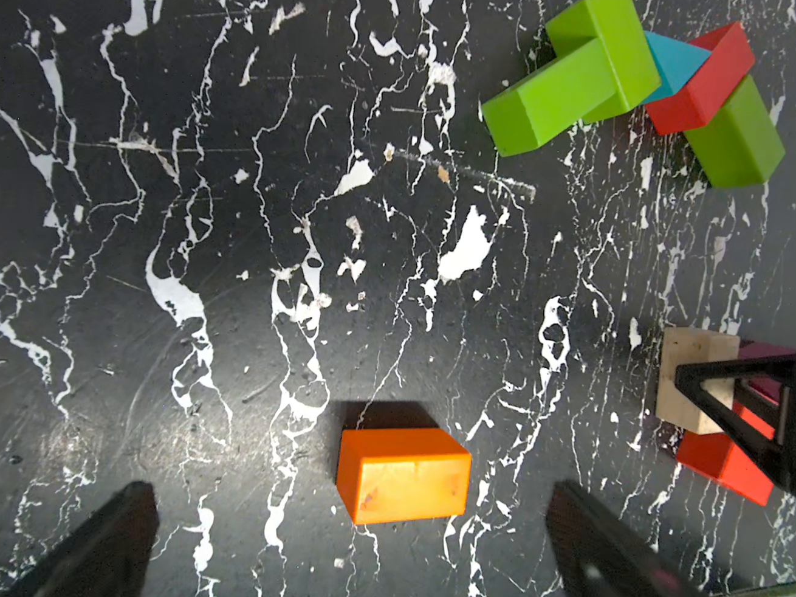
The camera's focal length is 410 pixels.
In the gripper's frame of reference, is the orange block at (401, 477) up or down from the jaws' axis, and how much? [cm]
Down 7.3cm.
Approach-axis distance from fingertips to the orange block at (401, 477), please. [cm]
Approximately 6.5cm.
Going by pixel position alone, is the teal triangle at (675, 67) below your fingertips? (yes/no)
No.
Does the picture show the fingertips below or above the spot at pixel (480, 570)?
Above.
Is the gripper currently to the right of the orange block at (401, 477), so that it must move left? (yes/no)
No.
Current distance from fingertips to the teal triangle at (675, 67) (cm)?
Approximately 27.1cm.
